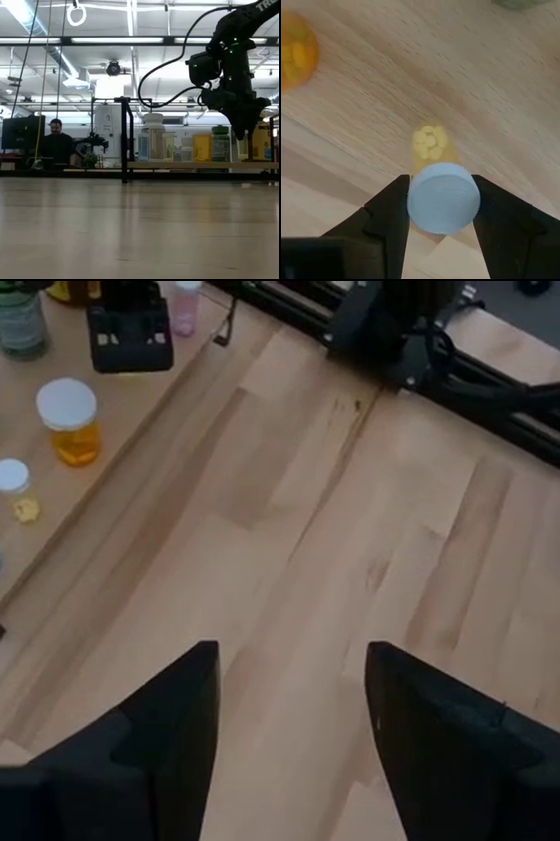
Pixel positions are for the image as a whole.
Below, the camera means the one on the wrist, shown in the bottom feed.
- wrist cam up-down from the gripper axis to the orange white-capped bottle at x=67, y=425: 2.9 centimetres up
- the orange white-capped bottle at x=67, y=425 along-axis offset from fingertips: 32.6 centimetres
